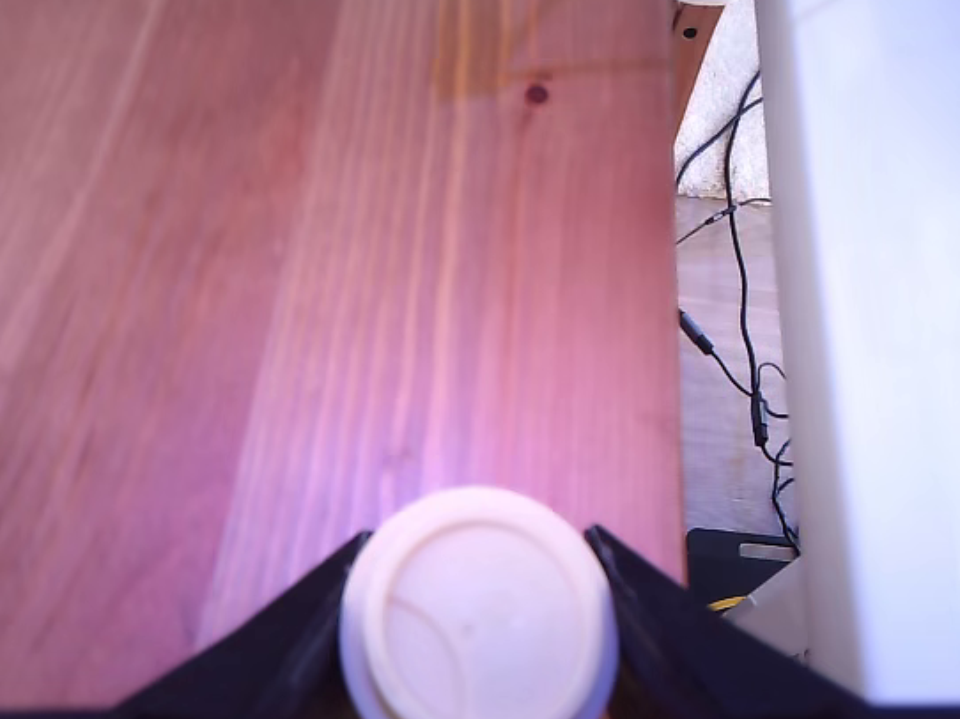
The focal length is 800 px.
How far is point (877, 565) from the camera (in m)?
0.143
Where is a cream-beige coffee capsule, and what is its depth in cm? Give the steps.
Location: (479, 633)
Edge pixels: (340, 639), (617, 639)
Size in the image = 617 - 340 = 277 px
Actual size ~ 3.5 cm
Distance = focal length * actual size / size in the image = 800 * 3.5 / 277 = 10.1 cm
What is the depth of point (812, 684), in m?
0.079
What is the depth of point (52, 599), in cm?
14.1
